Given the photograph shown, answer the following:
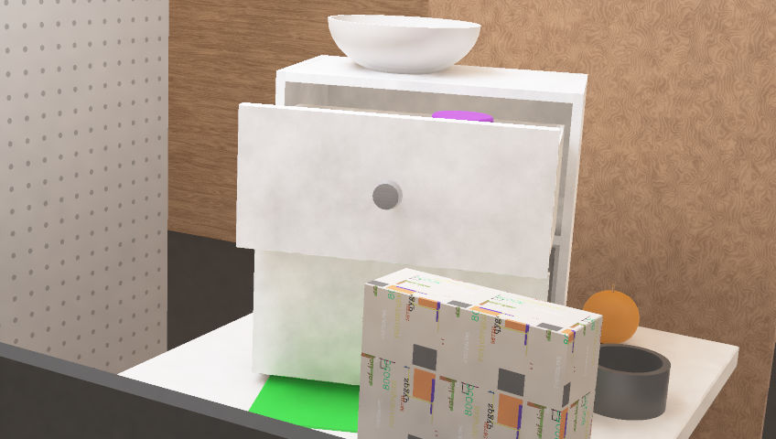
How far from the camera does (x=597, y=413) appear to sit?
45.03 inches

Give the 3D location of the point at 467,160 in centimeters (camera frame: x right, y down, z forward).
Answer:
(7.1, -5.3, 101.8)

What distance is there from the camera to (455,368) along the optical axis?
2.735 feet

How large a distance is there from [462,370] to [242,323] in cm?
57.2

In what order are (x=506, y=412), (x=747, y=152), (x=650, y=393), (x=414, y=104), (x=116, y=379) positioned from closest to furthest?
1. (x=116, y=379)
2. (x=506, y=412)
3. (x=650, y=393)
4. (x=414, y=104)
5. (x=747, y=152)

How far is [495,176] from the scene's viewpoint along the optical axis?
101.6 cm

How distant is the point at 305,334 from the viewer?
45.38 inches

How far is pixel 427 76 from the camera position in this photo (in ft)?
4.061

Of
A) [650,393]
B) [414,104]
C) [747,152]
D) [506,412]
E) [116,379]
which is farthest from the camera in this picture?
[747,152]

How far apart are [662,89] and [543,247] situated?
64.2 cm

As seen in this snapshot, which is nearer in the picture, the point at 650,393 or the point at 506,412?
the point at 506,412

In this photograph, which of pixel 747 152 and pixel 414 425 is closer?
pixel 414 425

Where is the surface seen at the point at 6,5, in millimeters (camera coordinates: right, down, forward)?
(-474, -267, 1406)

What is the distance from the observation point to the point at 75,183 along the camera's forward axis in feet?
5.133

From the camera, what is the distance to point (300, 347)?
1157mm

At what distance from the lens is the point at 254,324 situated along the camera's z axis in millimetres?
1161

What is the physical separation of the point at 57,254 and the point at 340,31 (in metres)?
0.580

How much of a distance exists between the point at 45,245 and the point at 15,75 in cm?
23.9

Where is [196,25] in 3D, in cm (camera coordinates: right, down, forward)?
(-69.1, -70.1, 407.5)

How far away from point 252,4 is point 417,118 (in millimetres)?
3055

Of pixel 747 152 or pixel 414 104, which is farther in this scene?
pixel 747 152

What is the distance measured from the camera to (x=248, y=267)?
152.81 inches

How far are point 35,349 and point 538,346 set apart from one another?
0.961 meters
